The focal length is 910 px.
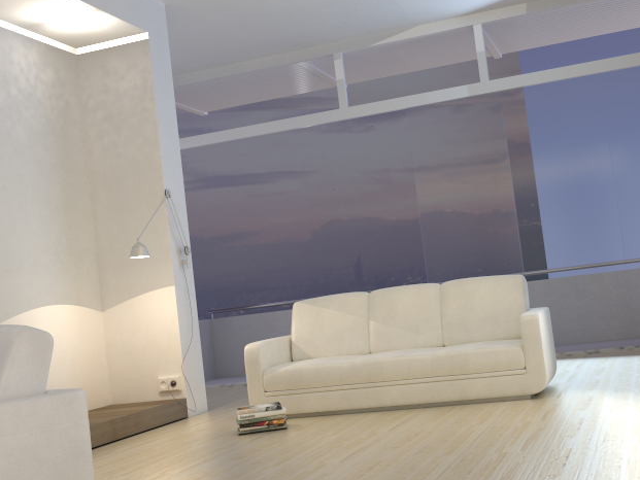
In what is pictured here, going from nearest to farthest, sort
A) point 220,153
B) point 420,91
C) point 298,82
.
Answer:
point 298,82 → point 220,153 → point 420,91

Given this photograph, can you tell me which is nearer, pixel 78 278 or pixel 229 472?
pixel 229 472

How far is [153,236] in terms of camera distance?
7.66 m

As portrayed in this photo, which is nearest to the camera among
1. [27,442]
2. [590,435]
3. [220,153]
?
[27,442]

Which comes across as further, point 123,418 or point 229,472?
point 123,418

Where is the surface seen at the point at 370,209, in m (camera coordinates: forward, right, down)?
(15.24, 0.84, -0.51)

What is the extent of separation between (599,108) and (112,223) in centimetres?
481

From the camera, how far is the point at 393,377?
6334mm

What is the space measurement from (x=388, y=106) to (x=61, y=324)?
4.22 meters

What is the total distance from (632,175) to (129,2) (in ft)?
16.3

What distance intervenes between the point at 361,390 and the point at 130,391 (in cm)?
227

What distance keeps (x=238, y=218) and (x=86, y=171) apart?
6.64 metres

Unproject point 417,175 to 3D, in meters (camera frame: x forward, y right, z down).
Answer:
(9.58, 1.03, -0.68)

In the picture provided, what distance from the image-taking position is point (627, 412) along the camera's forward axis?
4999 mm

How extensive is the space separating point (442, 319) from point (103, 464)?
269cm

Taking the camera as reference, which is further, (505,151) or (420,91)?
(420,91)

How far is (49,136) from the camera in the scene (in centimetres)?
744

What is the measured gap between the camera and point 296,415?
6.61 m

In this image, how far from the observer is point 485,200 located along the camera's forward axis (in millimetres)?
9321

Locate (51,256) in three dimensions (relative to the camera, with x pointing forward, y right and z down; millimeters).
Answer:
(7244, -2111, 133)

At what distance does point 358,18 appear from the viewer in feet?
29.9

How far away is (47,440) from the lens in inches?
130

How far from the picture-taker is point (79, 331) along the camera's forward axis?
24.5 ft
